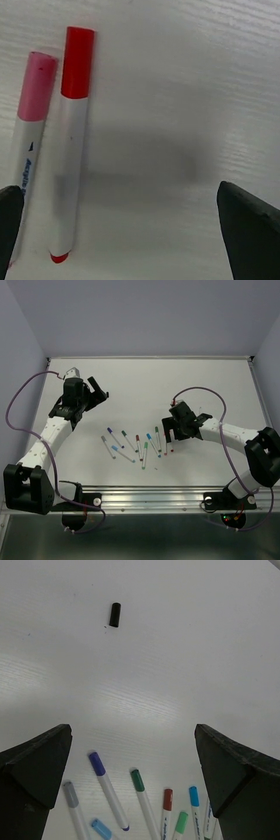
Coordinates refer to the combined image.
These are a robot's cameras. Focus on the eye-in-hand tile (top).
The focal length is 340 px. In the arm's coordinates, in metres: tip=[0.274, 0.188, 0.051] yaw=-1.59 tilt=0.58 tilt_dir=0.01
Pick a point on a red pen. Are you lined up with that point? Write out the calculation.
Red pen: at (66, 171)
Where the gripper would land: (121, 169)
Gap right in the image ≈ -0.028 m
Gap up in the image ≈ 0.000 m
Image right, in the arm's axes = (cos(yaw), sin(yaw)) = (cos(-1.59), sin(-1.59)) = (-0.019, -1.000)
Image up, in the arm's axes = (-sin(yaw), cos(yaw)) = (1.000, -0.019)
Move = gap right × image right + gap up × image up = -0.028 × (-0.019, -1.000) + 0.000 × (1.000, -0.019) = (0.001, 0.028) m
Goal = tip + move = (0.274, 0.188) + (0.001, 0.028) = (0.275, 0.216) m
Length of the move = √(0.001² + 0.028²) = 0.028 m
Lined up (within 0.02 m)? 0.028 ≥ 0.02, so no
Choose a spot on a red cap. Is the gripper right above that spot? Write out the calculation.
Red cap: at (77, 63)
Where the gripper would land: (121, 169)
Gap right in the image ≈ -0.018 m
Gap up in the image ≈ 0.055 m
Image right, in the arm's axes = (cos(yaw), sin(yaw)) = (cos(-1.59), sin(-1.59)) = (-0.019, -1.000)
Image up, in the arm's axes = (-sin(yaw), cos(yaw)) = (1.000, -0.019)
Move = gap right × image right + gap up × image up = -0.018 × (-0.019, -1.000) + 0.055 × (1.000, -0.019) = (0.055, 0.017) m
Goal = tip + move = (0.274, 0.188) + (0.055, 0.017) = (0.329, 0.205) m
Length of the move = √(0.055² + 0.017²) = 0.058 m
Lined up (within 0.02 m)? 0.058 ≥ 0.02, so no
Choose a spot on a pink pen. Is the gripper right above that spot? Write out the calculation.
Pink pen: at (30, 141)
Where the gripper would land: (121, 169)
Gap right in the image ≈ -0.044 m
Gap up in the image ≈ 0.017 m
Image right, in the arm's axes = (cos(yaw), sin(yaw)) = (cos(-1.59), sin(-1.59)) = (-0.019, -1.000)
Image up, in the arm's axes = (-sin(yaw), cos(yaw)) = (1.000, -0.019)
Move = gap right × image right + gap up × image up = -0.044 × (-0.019, -1.000) + 0.017 × (1.000, -0.019) = (0.018, 0.044) m
Goal = tip + move = (0.274, 0.188) + (0.018, 0.044) = (0.292, 0.232) m
Length of the move = √(0.018² + 0.044²) = 0.048 m
Lined up (within 0.02 m)? 0.048 ≥ 0.02, so no
